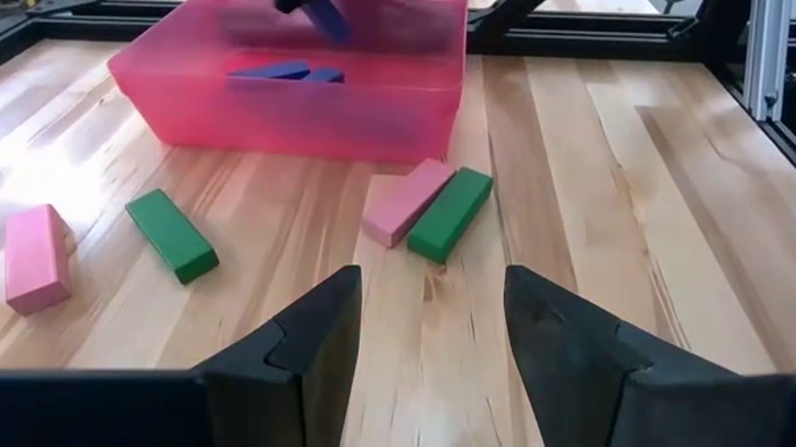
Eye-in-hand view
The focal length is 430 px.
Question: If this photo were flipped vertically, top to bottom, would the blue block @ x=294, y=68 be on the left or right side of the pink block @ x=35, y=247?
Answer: right

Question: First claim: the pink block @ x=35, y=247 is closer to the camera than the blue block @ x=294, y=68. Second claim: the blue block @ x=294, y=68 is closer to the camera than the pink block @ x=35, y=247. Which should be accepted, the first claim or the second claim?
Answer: the first claim

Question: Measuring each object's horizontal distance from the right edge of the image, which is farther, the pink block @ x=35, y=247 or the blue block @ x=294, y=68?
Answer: the pink block

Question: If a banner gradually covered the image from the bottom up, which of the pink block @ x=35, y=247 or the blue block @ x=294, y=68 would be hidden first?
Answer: the pink block

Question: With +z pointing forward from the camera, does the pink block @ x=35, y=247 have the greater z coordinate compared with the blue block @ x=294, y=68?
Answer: no

